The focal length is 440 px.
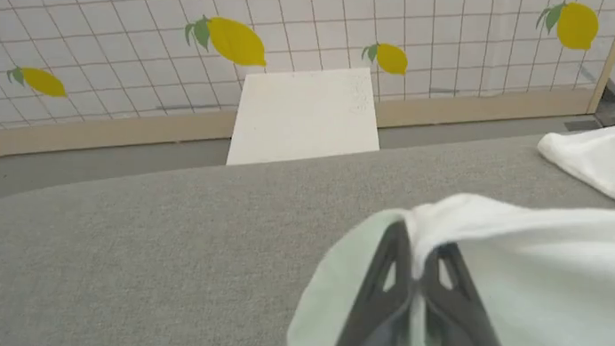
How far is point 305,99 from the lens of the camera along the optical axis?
76.2 cm

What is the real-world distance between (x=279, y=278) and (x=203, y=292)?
0.04 m

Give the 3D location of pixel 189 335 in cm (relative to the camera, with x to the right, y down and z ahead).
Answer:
(-5.9, 8.3, 23.3)

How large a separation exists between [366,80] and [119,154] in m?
0.51

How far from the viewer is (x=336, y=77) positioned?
79.6 cm

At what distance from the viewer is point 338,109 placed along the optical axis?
2.396 feet

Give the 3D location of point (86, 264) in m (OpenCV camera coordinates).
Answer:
(-0.129, 0.055, 0.286)

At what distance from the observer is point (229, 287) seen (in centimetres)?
25.0

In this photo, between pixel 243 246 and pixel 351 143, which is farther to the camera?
pixel 351 143

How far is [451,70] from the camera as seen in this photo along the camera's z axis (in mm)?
795

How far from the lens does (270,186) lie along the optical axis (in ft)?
1.02

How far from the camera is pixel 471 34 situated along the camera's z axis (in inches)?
29.20

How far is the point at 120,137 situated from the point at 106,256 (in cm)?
70.6

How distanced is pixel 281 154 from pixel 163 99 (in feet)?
1.06

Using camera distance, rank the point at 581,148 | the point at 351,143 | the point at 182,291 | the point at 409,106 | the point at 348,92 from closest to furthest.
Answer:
the point at 182,291 → the point at 581,148 → the point at 351,143 → the point at 348,92 → the point at 409,106

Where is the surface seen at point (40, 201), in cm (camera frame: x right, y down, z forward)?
(-18.6, 2.1, 34.8)

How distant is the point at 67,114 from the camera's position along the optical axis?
2.986ft

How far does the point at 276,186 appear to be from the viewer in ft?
1.02

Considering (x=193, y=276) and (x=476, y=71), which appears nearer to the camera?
(x=193, y=276)

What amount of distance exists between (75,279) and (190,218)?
0.07 metres

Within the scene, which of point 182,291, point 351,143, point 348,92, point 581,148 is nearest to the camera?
point 182,291

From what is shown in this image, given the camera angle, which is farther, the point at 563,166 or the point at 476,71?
the point at 476,71
